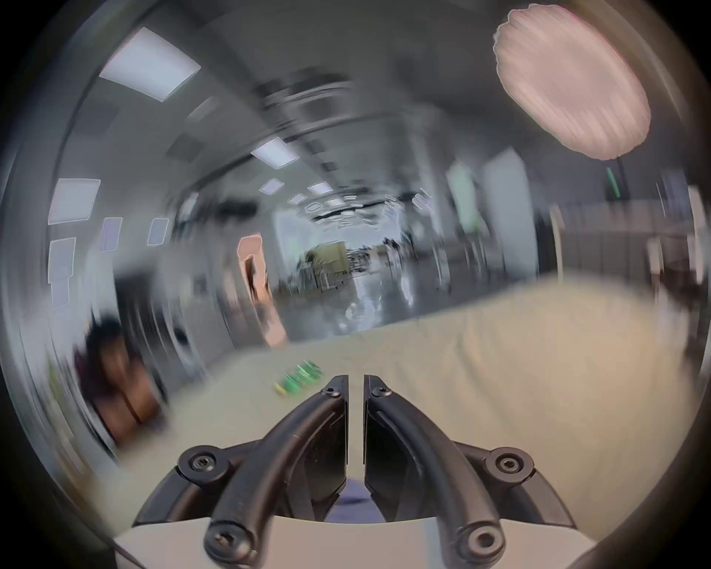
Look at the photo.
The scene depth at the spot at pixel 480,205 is 338 centimetres.
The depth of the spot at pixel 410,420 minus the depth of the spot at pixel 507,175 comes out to -211 centimetres.
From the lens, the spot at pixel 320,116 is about 276 centimetres away.
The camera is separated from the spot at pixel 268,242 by 583 centimetres.
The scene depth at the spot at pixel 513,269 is 275 centimetres.
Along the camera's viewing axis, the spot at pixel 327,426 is 7 centimetres out.
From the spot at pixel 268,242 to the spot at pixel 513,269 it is 603 centimetres.
